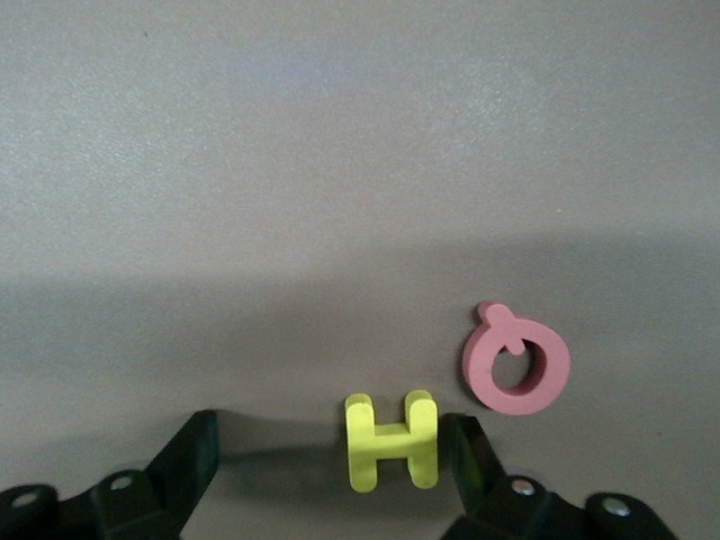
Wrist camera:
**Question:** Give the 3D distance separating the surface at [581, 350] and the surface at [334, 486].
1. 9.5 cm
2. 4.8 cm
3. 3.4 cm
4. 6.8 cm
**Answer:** 1

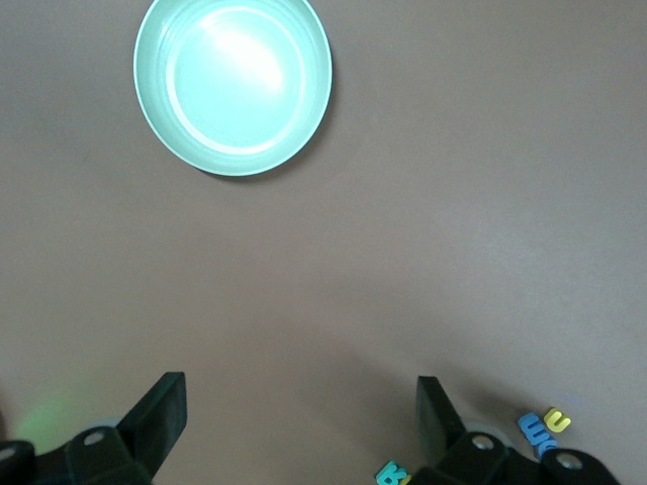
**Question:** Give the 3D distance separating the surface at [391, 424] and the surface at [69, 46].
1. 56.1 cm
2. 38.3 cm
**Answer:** 1

